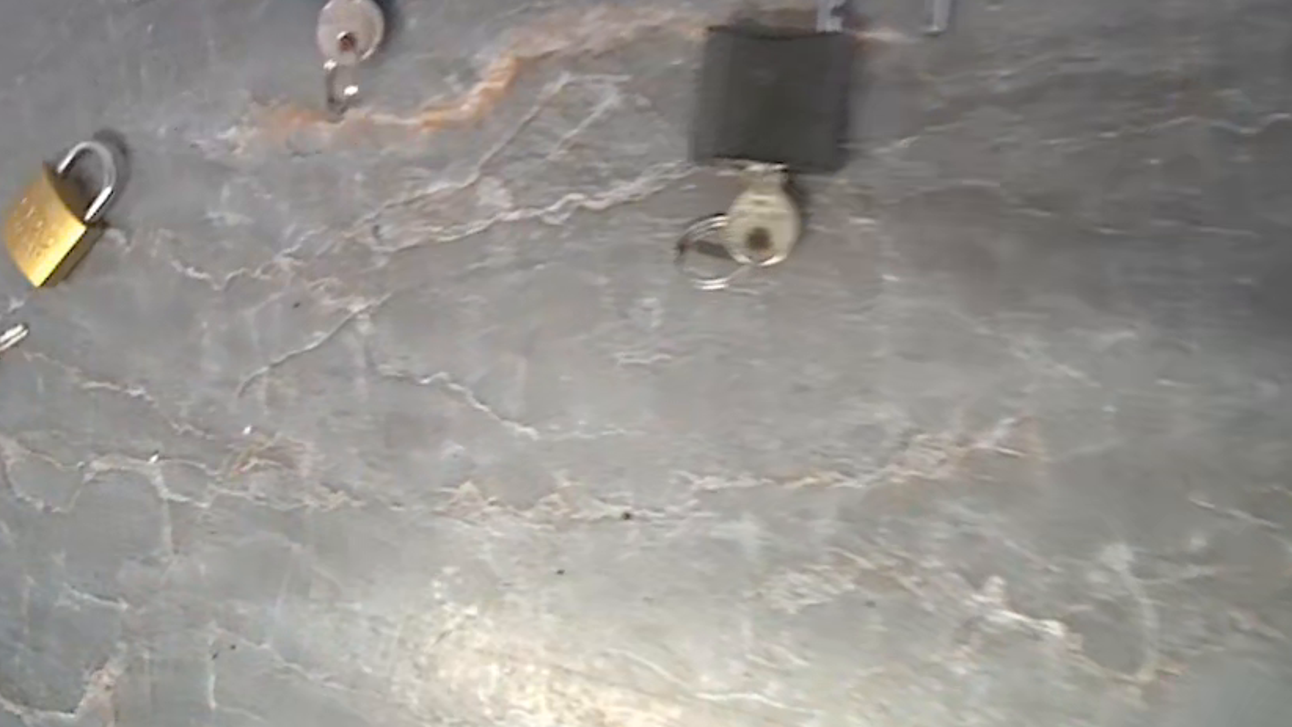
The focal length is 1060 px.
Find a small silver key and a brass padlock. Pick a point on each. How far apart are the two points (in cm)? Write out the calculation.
Small silver key: at (352, 30), depth ≈ 27.1 cm
Brass padlock: at (58, 212), depth ≈ 30.2 cm
Offset in the image plane ≈ 10.0 cm
Depth offset = 30.2 − 27.1 = 3.1 cm
Straight-line distance = √(offset in the image plane² + depth offset²) = √(10.0² + 3.1²) = 10.5 cm
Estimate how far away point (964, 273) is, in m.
0.23
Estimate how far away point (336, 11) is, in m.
0.27
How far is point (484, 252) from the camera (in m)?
0.27
